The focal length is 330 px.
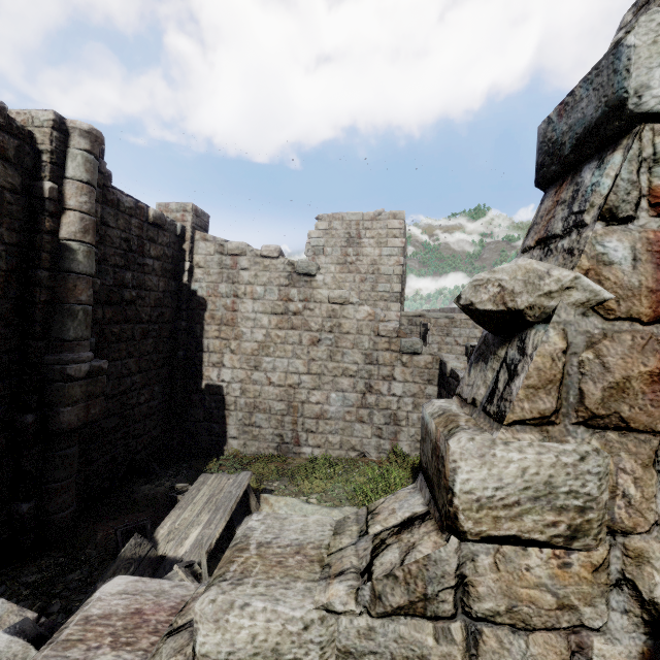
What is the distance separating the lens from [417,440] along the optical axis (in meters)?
10.6

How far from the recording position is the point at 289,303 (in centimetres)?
1098

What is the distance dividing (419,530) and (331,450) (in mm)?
9508

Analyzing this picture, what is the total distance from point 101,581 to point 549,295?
647 cm

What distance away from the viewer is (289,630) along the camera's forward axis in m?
1.55

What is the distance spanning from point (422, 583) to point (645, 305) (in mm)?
1633

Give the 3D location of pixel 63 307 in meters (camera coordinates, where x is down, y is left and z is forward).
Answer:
(-0.43, 5.18, 6.42)

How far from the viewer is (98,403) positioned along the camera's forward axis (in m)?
6.98

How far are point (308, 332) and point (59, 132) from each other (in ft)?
24.6

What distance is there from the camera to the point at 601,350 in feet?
4.92

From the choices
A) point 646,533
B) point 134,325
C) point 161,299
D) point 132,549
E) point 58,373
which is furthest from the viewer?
point 161,299

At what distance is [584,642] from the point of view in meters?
1.50

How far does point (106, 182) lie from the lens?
25.5 ft

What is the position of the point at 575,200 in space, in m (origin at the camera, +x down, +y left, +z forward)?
(-0.69, -1.31, 1.76)

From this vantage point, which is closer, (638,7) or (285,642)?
(285,642)

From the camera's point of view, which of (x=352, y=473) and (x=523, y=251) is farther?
(x=352, y=473)

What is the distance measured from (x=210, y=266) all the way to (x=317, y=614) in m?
11.1

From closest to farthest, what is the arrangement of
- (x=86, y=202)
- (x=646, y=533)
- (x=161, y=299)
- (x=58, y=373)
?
(x=646, y=533) < (x=58, y=373) < (x=86, y=202) < (x=161, y=299)

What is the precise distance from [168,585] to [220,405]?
9218mm

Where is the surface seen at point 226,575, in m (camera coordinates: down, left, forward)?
(1.32, 0.56, 1.77)

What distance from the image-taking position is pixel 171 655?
1781mm

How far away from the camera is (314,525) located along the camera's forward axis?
2.22 meters

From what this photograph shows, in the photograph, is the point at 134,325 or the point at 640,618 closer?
the point at 640,618
